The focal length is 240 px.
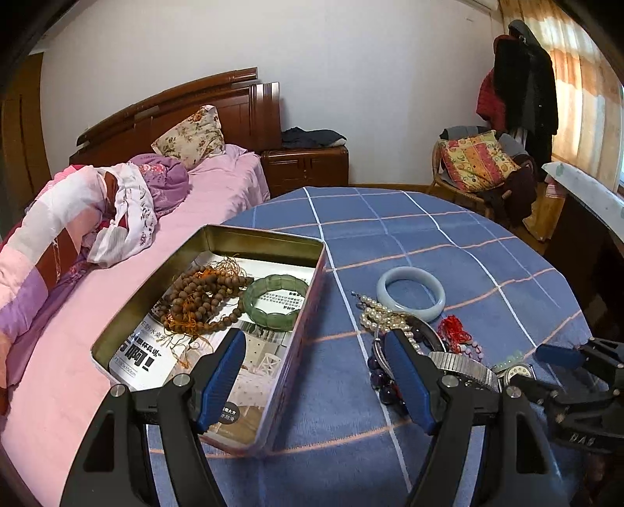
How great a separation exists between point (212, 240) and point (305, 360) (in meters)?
0.182

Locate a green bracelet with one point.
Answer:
(269, 308)

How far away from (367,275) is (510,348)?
17.9 cm

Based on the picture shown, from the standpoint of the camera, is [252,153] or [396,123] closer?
[252,153]

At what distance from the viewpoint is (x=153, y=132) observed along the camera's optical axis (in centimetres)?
119.3

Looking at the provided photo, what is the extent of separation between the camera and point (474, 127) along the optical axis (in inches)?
41.24

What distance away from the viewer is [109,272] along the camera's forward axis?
0.509 metres

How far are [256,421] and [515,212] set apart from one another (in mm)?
1304

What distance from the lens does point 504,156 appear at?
2.925 ft

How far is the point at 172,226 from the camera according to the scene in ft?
2.277

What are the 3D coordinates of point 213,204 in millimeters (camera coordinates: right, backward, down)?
(-374, -812, -241)

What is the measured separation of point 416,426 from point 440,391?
0.104 m

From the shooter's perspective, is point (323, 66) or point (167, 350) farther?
point (323, 66)

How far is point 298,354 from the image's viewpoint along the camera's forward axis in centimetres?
16.9

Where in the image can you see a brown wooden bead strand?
[203,300]

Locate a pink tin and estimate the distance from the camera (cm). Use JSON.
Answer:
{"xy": [269, 234], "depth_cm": 24.8}

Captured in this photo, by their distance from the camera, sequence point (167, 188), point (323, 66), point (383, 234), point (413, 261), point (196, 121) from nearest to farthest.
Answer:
point (413, 261) < point (383, 234) < point (167, 188) < point (196, 121) < point (323, 66)

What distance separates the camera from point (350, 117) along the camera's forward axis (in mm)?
1528

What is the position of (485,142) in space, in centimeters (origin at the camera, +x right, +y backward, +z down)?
(98.3, -96.9, -72.9)

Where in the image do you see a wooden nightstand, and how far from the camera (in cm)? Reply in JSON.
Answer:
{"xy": [304, 164], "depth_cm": 136.9}

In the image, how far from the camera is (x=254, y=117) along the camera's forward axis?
126.2cm
